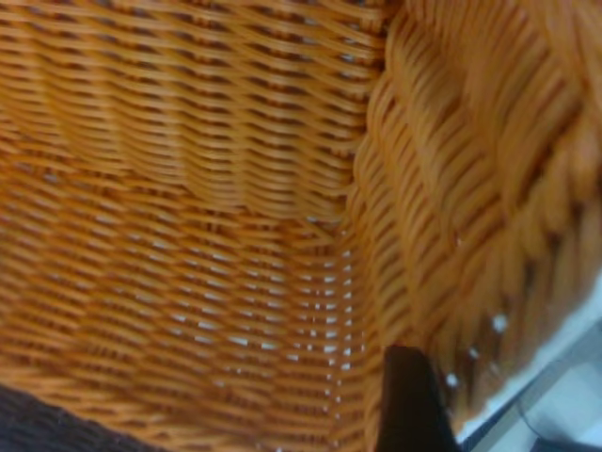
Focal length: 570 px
- From the camera, how far is the spot at column 419, row 360 (centimeters)? Round it. Digits only.
= 11
- Along the viewing direction, how far away is the spot at column 406, row 428 (centimeters)? Round it. Digits only.
= 9
- Compute the depth of the spot at column 419, row 368 in camera coordinates. Report lengths in centimeters. Round it. Digits only.
= 11
- If you measured straight from the spot at column 406, row 428 to the spot at column 419, row 368 with a ruler, what would you get (centimeters)? Round it. Digits only.
= 2
- please estimate depth for the spot at column 416, row 413
Report lengths in centimeters. Round it. Digits only.
= 9
- How far away does the spot at column 400, row 378 sit from the point where this was shot (centimeters)? Round it. Digits only.
= 11
